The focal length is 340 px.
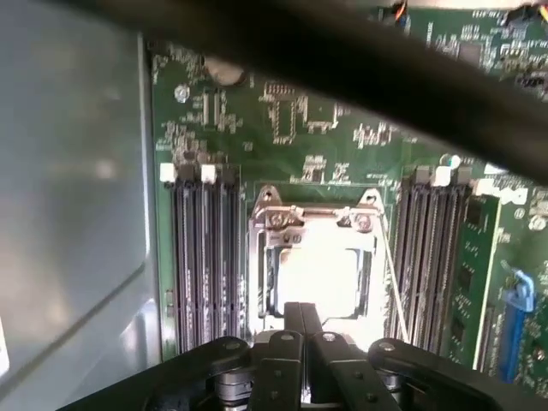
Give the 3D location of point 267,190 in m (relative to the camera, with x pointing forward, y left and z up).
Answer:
(0.183, 0.004, 0.010)

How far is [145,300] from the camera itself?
18.6cm

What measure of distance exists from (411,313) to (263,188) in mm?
111

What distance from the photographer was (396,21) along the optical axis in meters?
0.165

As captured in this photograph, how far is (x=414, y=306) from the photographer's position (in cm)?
19.3

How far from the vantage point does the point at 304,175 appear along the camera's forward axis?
182 millimetres

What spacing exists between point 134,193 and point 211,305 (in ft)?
0.252

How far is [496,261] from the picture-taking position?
0.622 ft

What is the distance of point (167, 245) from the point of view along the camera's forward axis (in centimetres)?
18.9

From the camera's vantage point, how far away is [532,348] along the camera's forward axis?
178 millimetres

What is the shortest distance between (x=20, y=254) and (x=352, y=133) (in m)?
0.149

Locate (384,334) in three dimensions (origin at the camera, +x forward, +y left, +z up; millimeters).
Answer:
(197, -64, -73)

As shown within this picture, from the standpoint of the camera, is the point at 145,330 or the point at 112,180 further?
the point at 145,330

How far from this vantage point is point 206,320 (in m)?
0.198

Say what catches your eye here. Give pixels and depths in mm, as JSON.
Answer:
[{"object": "socket", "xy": [312, 224], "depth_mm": 180}]

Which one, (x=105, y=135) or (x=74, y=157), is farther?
(x=105, y=135)

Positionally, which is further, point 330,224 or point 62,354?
point 330,224

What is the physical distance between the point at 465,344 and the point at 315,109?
14.5 cm
